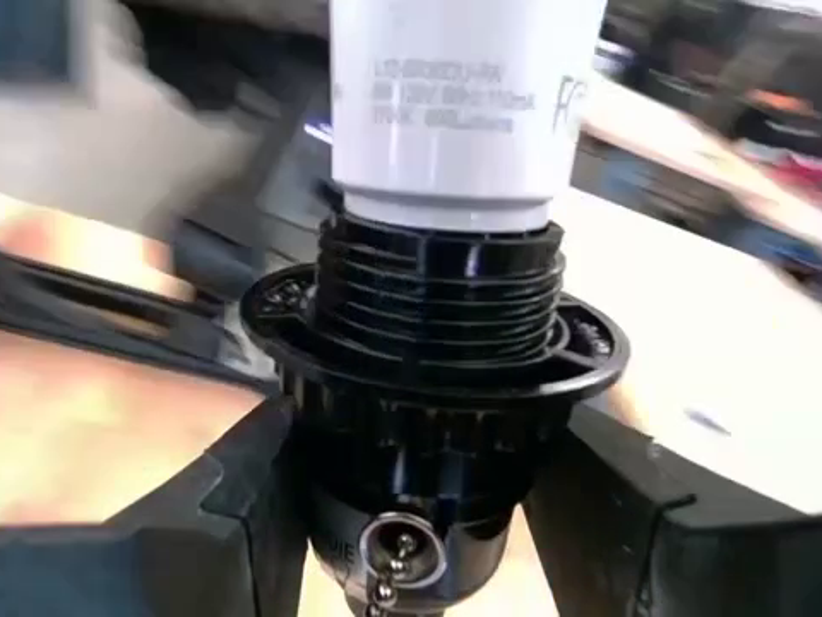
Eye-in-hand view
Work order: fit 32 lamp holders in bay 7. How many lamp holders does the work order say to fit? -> The work order says to fit 32 lamp holders.
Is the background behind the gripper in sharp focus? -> No, the background is blurry.
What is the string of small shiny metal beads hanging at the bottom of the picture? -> A pull chain
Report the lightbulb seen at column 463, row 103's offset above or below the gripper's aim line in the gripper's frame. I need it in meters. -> 0.055 m up.
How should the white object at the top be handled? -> Gently, without squeezing or knocking it
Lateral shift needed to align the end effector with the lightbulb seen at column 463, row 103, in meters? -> 0.002 m to the right.
